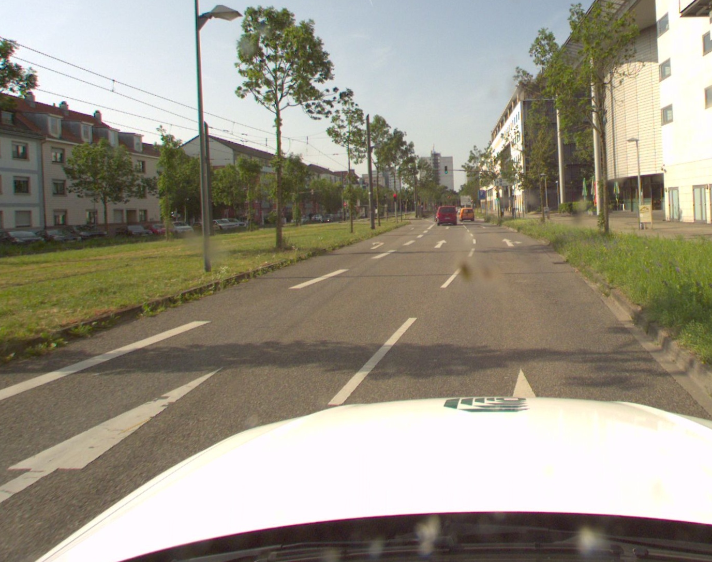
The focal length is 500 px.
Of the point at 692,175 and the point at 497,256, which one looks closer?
the point at 497,256

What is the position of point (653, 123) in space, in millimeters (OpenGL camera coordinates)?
(24911, 12766, -36621)

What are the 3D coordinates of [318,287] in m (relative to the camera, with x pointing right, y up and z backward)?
(-0.61, -0.10, -10.23)

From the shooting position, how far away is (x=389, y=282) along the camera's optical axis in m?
10.3

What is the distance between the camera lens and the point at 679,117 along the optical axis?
25932 millimetres

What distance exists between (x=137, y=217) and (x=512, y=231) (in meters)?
53.3

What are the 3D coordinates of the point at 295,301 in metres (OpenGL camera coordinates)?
(-0.88, -0.31, -8.90)

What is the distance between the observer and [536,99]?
18.2 meters

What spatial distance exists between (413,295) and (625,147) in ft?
137

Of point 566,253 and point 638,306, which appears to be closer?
point 638,306

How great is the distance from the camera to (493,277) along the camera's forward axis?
33.4ft

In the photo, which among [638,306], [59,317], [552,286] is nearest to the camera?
[638,306]

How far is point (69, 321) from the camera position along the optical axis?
761cm

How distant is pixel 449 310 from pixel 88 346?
4.29m

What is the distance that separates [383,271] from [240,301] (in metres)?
4.09

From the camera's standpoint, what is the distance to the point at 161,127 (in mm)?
33335

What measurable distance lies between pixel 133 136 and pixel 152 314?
6597 centimetres

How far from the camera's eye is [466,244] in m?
19.3

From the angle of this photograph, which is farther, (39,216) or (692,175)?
(39,216)

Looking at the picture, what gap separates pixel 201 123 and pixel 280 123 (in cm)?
652

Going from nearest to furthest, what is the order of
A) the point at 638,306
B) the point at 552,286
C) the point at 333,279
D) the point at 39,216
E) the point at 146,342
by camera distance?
the point at 638,306, the point at 146,342, the point at 552,286, the point at 333,279, the point at 39,216

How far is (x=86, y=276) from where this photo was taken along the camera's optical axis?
13412 mm

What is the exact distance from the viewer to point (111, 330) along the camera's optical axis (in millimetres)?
7575
